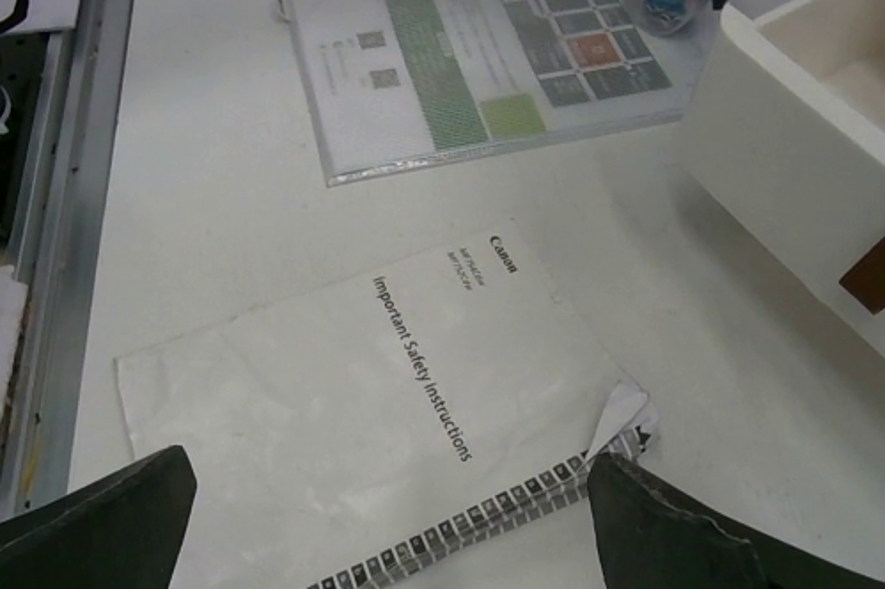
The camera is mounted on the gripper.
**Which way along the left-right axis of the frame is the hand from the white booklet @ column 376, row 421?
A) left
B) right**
B)

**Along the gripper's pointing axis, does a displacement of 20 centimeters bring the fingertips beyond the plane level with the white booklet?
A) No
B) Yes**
B)

